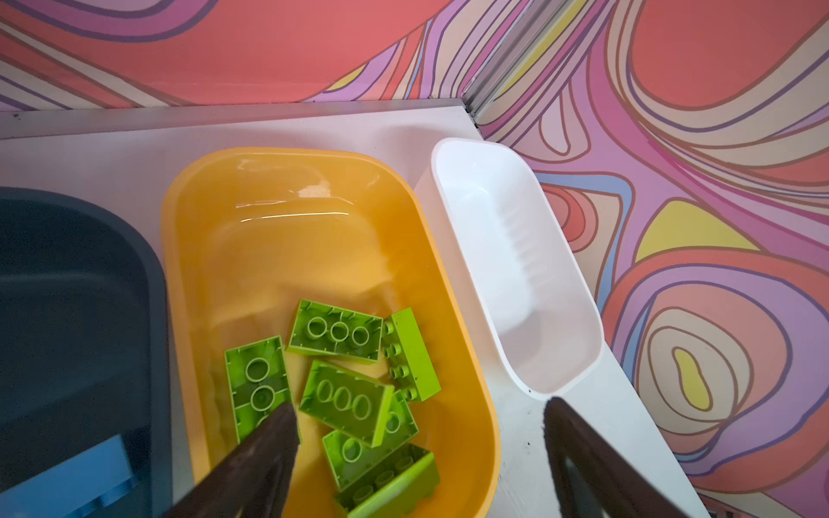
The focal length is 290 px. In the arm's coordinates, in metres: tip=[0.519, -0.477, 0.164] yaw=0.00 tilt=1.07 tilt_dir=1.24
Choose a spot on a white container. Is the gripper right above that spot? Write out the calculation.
White container: at (533, 297)
Where the gripper would land: (319, 426)
Gap right in the image ~ 0.249 m
Gap up in the image ~ 0.132 m
Image right, in the arm's axes = (cos(yaw), sin(yaw)) = (cos(0.00), sin(0.00)) = (1.000, 0.000)
Image up, in the arm's axes = (-sin(yaw), cos(yaw)) = (0.000, 1.000)
Move = gap right * image right + gap up * image up = 0.249 * (1.000, 0.000) + 0.132 * (0.000, 1.000) = (0.249, 0.132) m
New position = tip + move = (0.519, -0.477) + (0.249, 0.132) = (0.768, -0.345) m
Distance to move = sqrt(0.249**2 + 0.132**2) = 0.282 m
Lined up (within 0.02 m)? 0.282 >= 0.02, so no
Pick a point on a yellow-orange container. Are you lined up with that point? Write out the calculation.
Yellow-orange container: at (286, 225)
Where the gripper would land: (319, 426)
Gap right in the image ~ -0.044 m
Gap up in the image ~ 0.135 m
Image right, in the arm's axes = (cos(yaw), sin(yaw)) = (cos(0.00), sin(0.00)) = (1.000, 0.000)
Image up, in the arm's axes = (-sin(yaw), cos(yaw)) = (0.000, 1.000)
Move = gap right * image right + gap up * image up = -0.044 * (1.000, 0.000) + 0.135 * (0.000, 1.000) = (-0.044, 0.135) m
New position = tip + move = (0.519, -0.477) + (-0.044, 0.135) = (0.475, -0.342) m
Distance to move = sqrt((-0.044)**2 + 0.135**2) = 0.142 m
Lined up (within 0.02 m)? 0.142 >= 0.02, so no
